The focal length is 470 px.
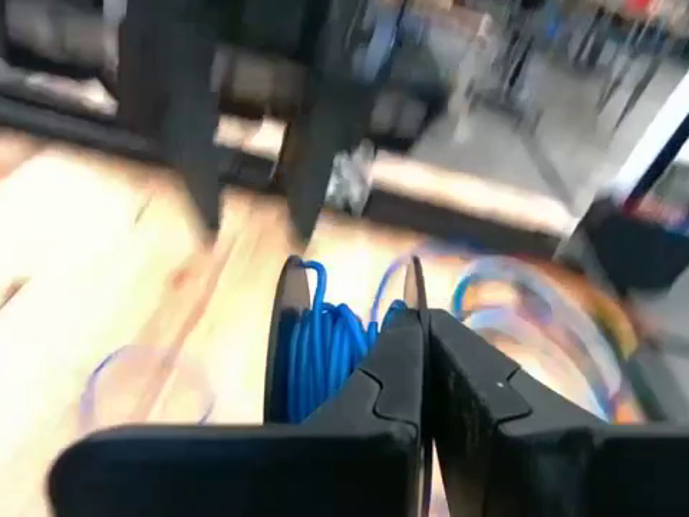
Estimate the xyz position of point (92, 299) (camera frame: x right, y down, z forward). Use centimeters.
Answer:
(-19.6, 3.2, 37.4)

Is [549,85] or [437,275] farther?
[549,85]

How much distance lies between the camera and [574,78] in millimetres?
4659

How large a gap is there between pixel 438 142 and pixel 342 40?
278.2 centimetres

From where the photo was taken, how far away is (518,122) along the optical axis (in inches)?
138.96

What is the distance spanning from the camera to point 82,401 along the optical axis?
310 mm

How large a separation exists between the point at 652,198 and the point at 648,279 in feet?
1.205

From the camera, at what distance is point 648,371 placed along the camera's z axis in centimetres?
43.2

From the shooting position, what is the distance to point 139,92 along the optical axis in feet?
0.593

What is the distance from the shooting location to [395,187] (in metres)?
0.607

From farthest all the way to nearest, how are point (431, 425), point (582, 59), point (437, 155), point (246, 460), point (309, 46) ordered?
1. point (582, 59)
2. point (437, 155)
3. point (309, 46)
4. point (431, 425)
5. point (246, 460)

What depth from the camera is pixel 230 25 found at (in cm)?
18.6

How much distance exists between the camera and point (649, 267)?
1.973 metres

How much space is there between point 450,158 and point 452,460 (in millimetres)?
2773

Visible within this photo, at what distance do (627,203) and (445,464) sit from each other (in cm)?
217.3

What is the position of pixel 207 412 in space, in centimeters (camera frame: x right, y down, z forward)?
(-9.3, 10.5, 32.3)

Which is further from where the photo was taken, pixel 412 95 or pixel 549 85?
pixel 549 85
